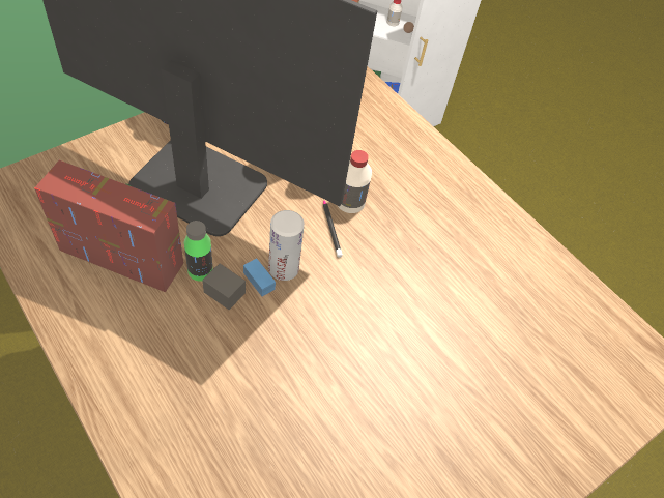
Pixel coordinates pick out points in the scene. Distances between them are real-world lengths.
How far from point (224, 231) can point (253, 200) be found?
0.089 meters

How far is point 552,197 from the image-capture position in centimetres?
256.6

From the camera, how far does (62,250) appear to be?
109.1 centimetres

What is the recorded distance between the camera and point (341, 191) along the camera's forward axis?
101.6 cm

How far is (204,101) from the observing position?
40.35 inches

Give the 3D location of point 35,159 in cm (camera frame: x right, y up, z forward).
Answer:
(-56.2, 16.9, 120.9)

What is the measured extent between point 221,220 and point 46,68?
0.582 meters

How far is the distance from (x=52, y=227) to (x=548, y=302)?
846 millimetres

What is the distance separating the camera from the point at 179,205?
116.9 centimetres

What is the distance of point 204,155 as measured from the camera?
1.116m

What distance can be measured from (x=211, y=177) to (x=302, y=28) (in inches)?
17.99

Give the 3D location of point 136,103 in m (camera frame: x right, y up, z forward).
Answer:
(-0.341, 0.254, 1.118)

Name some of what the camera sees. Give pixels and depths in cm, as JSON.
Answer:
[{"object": "block", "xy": [259, 277], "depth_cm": 108.0}, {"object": "bottle", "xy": [198, 251], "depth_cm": 102.4}]

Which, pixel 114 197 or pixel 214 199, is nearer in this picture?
pixel 114 197

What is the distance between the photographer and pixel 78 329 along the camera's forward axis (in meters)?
1.015

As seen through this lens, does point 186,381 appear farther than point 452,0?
No

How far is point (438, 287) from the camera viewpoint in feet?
3.730

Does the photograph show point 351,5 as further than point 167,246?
No
